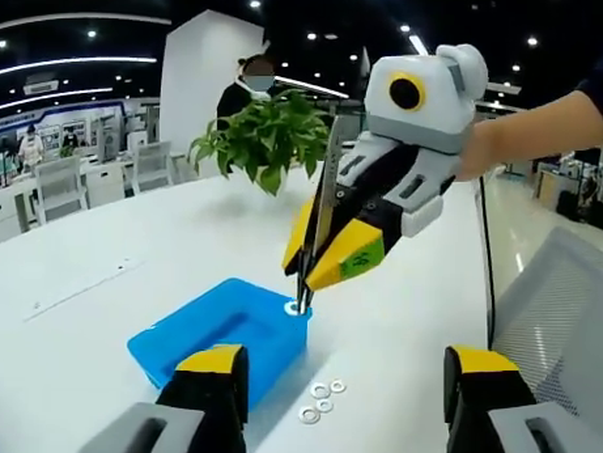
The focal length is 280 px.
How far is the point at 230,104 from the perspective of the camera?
1534 millimetres

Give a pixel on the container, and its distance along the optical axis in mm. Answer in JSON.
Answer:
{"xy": [202, 334], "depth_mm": 292}

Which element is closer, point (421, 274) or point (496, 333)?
point (496, 333)

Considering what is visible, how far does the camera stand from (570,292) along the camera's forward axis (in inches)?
7.35

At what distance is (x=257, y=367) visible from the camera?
210 mm

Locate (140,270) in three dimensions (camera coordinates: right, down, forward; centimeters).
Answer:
(-30.0, 7.9, 44.4)

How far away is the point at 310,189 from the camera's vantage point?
1090mm

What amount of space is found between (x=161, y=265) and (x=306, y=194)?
0.624m

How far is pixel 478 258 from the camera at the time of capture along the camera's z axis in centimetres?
48.9

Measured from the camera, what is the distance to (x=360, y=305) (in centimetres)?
36.7

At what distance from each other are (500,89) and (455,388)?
19.922 feet

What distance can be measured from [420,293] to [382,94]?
0.318 meters

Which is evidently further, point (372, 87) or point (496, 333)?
point (496, 333)

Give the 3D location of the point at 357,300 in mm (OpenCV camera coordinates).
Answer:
(79, 106, 379)

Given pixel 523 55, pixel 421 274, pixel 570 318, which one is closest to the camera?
pixel 570 318

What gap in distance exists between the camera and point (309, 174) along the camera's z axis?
0.784m

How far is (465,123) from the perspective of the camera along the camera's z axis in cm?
15.3

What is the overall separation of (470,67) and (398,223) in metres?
0.122
